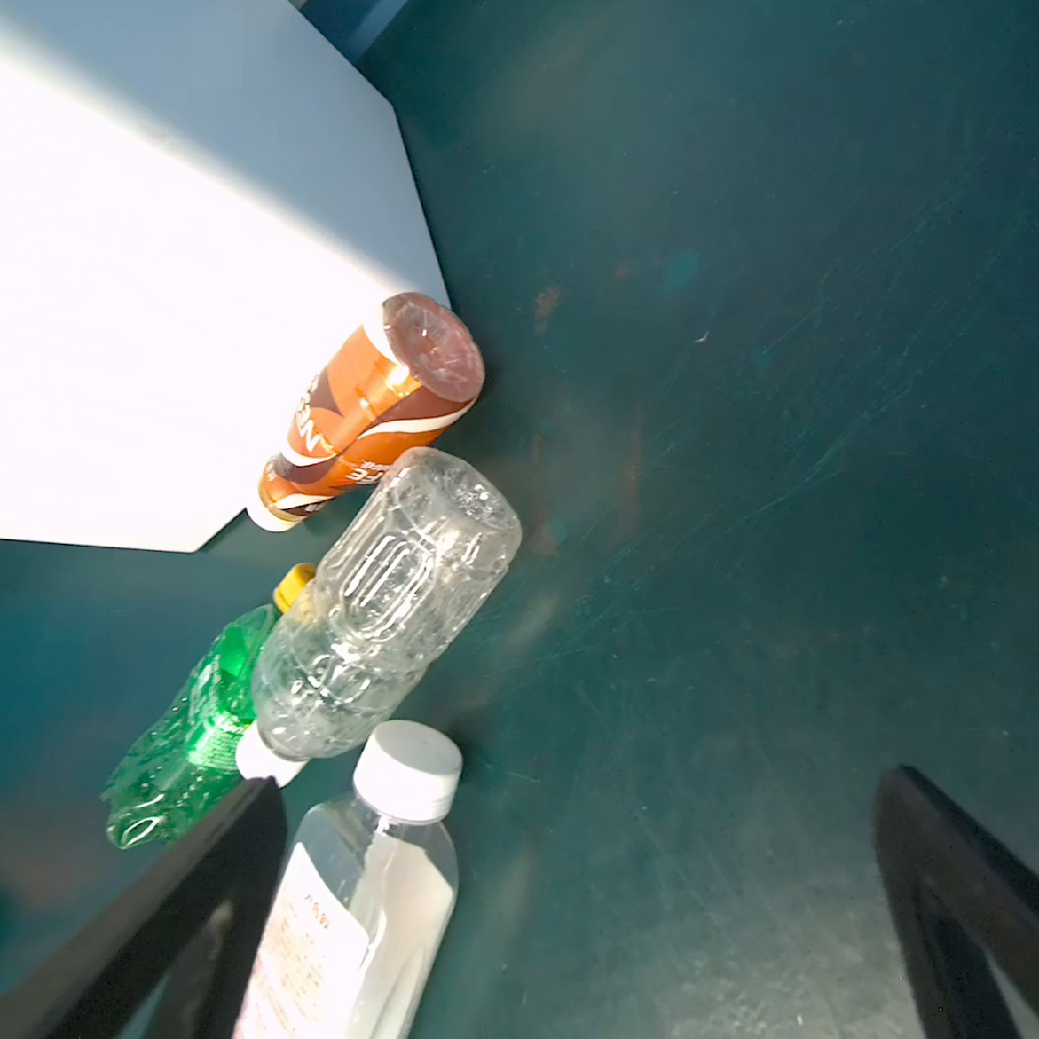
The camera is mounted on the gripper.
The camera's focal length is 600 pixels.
Which one is more in the foreground, the white cap seen at column 410, row 759 or the green bottle seen at column 174, row 775? The white cap
would the white cap seen at column 410, row 759 be more than 0.022 metres across Yes
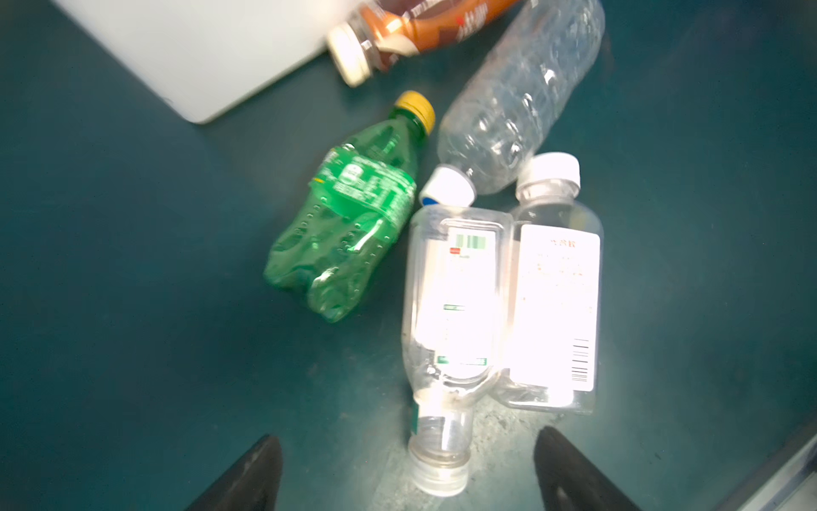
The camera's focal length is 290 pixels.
Which one is more in the foreground, the yellow cap seen at column 412, row 101 or the green bottle seen at column 327, row 252? The green bottle
would the green bottle seen at column 327, row 252 be more than 0.05 metres across Yes
